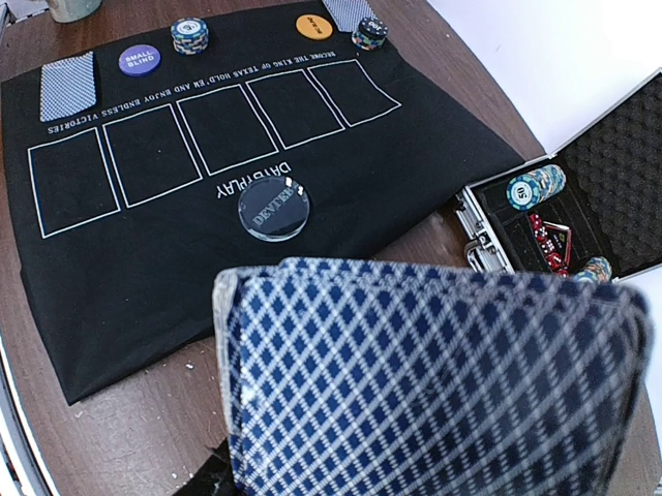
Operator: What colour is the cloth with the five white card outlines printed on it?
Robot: The cloth is black.
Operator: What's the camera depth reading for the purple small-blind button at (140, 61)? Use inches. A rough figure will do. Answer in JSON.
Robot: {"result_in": 12}
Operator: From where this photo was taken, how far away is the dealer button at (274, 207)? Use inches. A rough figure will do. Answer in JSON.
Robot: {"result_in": 11}
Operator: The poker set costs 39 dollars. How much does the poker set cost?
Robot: The poker set costs 39 dollars.
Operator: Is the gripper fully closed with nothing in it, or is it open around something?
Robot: I can't tell for sure, because the large blue and white patterned object in front of the camera hides most of the gripper.
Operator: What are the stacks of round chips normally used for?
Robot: They are normally used for placing bets in games such as poker.
